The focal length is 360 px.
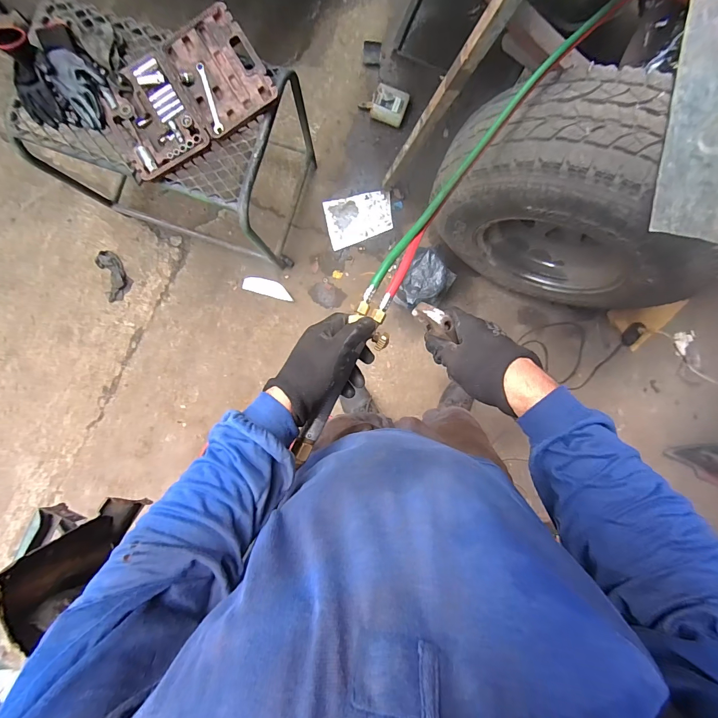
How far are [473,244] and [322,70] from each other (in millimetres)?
970

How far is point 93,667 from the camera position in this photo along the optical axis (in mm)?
240

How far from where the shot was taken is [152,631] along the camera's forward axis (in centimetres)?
27.6

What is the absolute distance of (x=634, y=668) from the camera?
176mm

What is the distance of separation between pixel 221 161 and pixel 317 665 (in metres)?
1.04

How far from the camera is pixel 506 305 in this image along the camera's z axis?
1429 millimetres

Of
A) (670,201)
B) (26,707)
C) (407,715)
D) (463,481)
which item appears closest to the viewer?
(407,715)

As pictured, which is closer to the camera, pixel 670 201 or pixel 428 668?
pixel 428 668

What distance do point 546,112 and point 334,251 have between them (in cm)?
84.0

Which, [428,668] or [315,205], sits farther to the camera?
[315,205]

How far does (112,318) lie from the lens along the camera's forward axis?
144.6 cm

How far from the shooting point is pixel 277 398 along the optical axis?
395 mm

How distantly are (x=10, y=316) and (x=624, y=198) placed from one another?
2098 mm

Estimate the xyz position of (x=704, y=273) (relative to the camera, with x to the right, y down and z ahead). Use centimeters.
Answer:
(76.8, -18.9, 79.7)

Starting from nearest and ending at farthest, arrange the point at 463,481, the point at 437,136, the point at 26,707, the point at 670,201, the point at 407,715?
the point at 407,715 → the point at 26,707 → the point at 463,481 → the point at 670,201 → the point at 437,136

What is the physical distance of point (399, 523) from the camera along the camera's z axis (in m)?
0.28

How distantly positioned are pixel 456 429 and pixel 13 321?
5.896 feet

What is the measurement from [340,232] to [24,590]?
1288 millimetres

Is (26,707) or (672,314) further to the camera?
(672,314)

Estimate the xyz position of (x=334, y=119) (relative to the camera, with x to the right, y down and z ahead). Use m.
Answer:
(-0.096, -0.948, 1.417)

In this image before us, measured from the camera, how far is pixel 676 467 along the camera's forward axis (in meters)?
1.51

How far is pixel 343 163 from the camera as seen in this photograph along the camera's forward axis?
142.1 cm

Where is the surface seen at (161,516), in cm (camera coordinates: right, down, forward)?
(-18.3, 14.5, 33.1)
